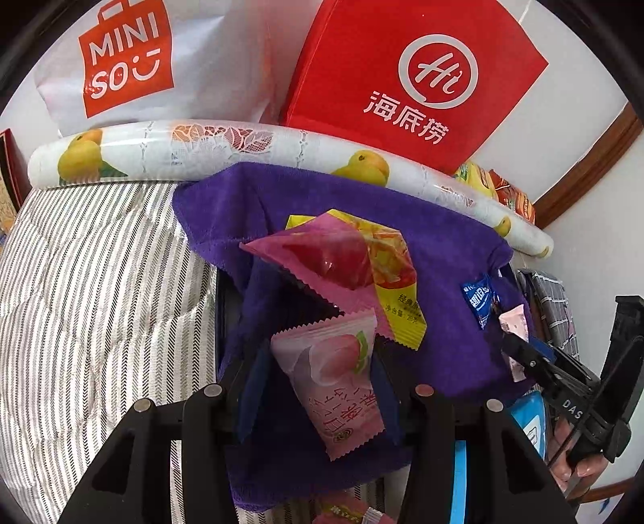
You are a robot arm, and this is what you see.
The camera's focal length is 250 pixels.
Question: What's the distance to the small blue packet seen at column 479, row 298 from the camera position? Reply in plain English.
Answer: About 21.6 cm.

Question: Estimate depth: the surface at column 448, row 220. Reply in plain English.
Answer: 24.0 cm or so.

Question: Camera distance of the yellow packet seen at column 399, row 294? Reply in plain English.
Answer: The depth is 12.5 cm.

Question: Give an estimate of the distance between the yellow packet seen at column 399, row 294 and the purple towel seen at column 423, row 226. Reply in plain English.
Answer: Close to 14.1 cm.

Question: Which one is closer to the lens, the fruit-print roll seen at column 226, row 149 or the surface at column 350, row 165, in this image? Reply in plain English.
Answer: The fruit-print roll seen at column 226, row 149 sits closer.

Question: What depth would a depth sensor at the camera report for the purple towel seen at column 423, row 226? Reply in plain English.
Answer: Depth: 23.2 cm.

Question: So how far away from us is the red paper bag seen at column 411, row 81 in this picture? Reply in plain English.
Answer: 15.8 cm or so.

